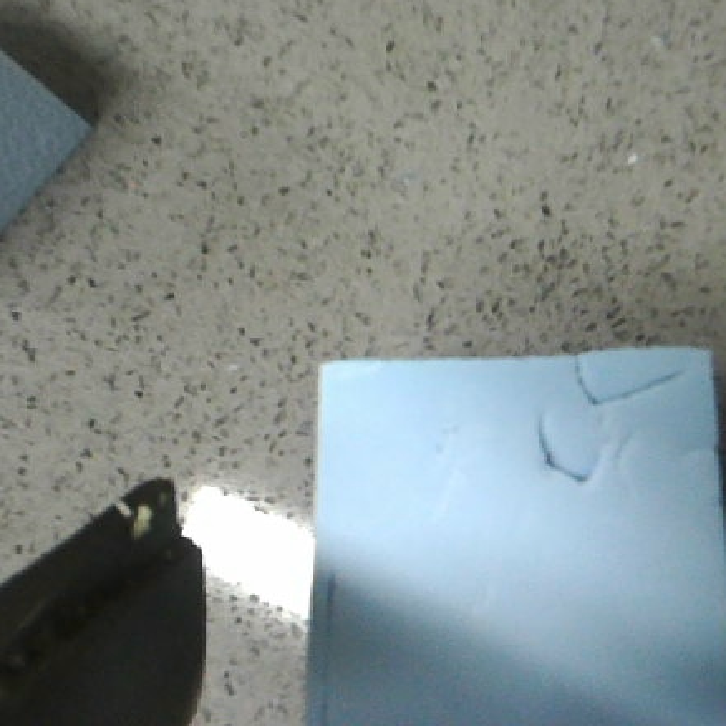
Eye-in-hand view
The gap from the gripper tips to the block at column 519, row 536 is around 0.3 in.
